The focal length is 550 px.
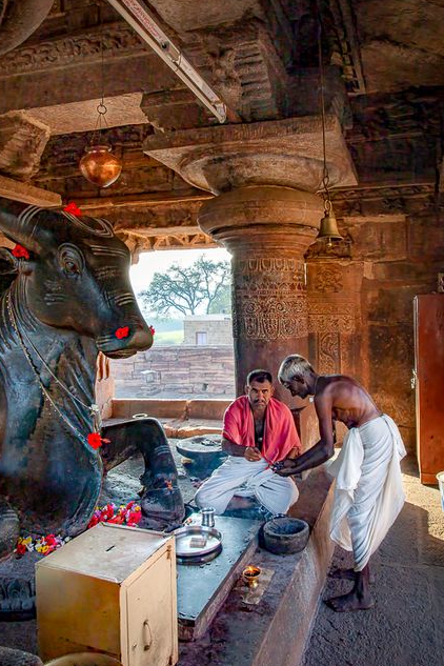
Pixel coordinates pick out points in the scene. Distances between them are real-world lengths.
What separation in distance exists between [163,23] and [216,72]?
1.52ft

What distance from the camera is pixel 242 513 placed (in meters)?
3.82

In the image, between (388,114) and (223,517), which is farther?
(388,114)

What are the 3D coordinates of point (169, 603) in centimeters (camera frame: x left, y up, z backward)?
(18, -95, -192)

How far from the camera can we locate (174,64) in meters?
2.89

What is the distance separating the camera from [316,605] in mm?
3199

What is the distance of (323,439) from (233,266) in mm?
1915

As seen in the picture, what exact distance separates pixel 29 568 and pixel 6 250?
150 cm

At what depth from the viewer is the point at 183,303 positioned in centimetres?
3622

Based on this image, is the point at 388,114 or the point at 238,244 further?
the point at 388,114

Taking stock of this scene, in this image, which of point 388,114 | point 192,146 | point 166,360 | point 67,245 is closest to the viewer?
point 67,245

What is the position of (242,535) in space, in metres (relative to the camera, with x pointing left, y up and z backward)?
(-0.11, -1.14, -3.07)

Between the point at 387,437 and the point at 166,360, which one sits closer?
the point at 387,437

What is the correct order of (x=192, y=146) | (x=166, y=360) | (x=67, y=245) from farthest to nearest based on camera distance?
(x=166, y=360)
(x=192, y=146)
(x=67, y=245)

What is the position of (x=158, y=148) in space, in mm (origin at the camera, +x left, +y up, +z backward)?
(479, 1380, -4129)

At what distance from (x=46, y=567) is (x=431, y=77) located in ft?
16.7

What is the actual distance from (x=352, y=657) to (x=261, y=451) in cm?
148

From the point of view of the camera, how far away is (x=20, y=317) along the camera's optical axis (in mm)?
2664

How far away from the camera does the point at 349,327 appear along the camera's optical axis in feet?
23.1

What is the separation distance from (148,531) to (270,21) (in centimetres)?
296

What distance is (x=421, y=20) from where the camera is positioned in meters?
3.98

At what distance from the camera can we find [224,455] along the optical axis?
4844 mm

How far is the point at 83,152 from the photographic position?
6.81 meters
